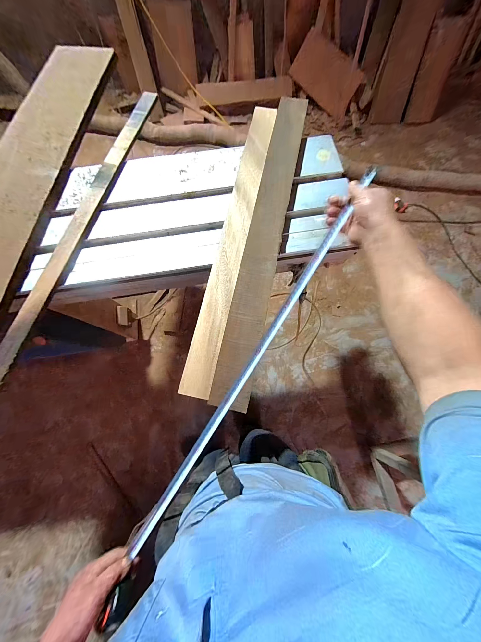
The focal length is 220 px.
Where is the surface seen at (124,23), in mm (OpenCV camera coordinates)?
(-795, -2043, 1519)

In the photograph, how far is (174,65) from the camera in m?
1.744

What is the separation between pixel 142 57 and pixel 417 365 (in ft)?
8.733

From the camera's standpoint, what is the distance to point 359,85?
1816mm

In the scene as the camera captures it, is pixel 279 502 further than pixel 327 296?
No

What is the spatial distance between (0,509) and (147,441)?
81.5 centimetres

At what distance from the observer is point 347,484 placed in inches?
47.34

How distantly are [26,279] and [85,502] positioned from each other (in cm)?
131.3

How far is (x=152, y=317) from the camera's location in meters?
1.459

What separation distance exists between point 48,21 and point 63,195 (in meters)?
2.092

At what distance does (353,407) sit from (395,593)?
1352 millimetres

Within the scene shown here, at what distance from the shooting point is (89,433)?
4.209 ft

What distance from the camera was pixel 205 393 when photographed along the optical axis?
457 millimetres

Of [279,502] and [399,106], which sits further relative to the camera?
[399,106]

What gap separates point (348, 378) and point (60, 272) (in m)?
1.468

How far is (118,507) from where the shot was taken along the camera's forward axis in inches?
47.03

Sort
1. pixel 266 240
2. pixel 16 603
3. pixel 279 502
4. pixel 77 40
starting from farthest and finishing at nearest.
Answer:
1. pixel 77 40
2. pixel 16 603
3. pixel 266 240
4. pixel 279 502

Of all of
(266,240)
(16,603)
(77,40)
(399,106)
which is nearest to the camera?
(266,240)

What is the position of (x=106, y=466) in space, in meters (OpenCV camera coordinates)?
(-0.754, 0.818, 1.247)

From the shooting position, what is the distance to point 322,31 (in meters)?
1.658

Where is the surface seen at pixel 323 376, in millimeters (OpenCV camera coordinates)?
(521, 346, 1389)

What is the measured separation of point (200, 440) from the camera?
0.391 metres

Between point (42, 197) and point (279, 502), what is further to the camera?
point (42, 197)
